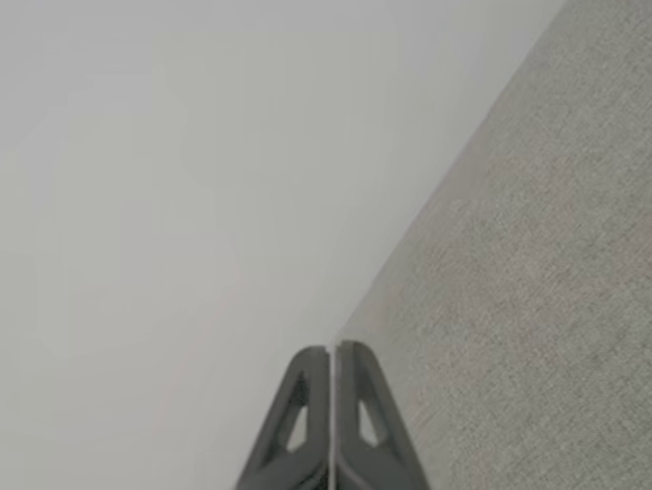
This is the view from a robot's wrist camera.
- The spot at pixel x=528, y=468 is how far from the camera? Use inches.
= 9.0
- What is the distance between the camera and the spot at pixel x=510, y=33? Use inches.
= 22.0
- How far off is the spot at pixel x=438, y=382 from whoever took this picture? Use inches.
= 12.0
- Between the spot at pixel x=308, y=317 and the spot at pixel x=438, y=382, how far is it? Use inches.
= 15.2
